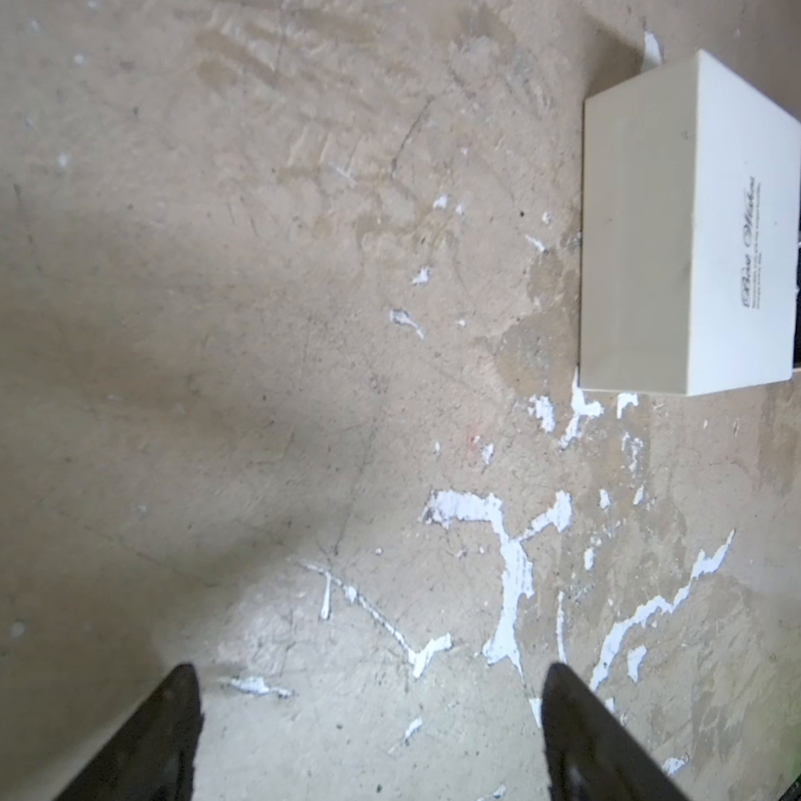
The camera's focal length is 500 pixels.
* **hand lateral shift for the white paint fleck located at <708, 564>:** Right: 6.7 in
* **the white paint fleck located at <708, 564> ahead of fingertips along the approach axis:** 5.3 in
